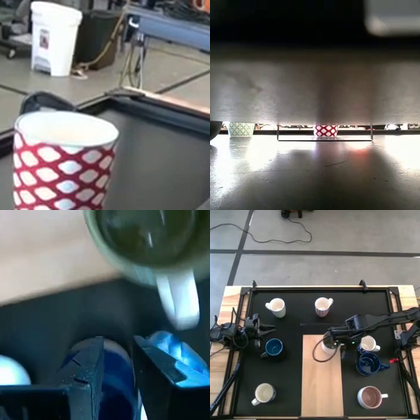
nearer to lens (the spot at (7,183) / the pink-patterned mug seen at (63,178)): the pink-patterned mug seen at (63,178)
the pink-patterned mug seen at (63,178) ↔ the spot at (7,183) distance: 17 cm
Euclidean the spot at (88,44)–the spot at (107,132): 391 cm
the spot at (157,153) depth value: 67 cm
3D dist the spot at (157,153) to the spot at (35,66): 362 cm
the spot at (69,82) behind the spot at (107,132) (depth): 359 cm
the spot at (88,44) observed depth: 427 cm
